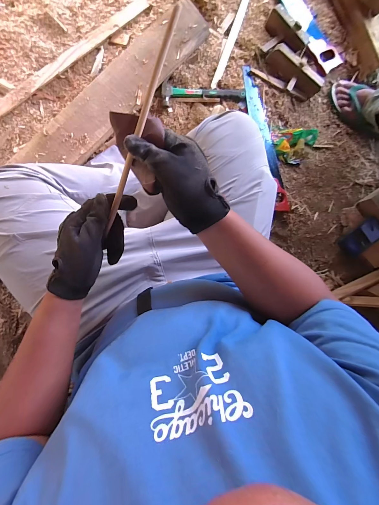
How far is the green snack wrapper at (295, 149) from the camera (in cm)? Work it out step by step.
Edges: (271, 137), (318, 137)
True size ≈ 14.7 cm
Apparent size = 318 - 271 = 47 px
Focal length ≈ 250 px
Depth = focal length × true size / apparent size = 250 × 14.7 / 47 = 78.2 cm
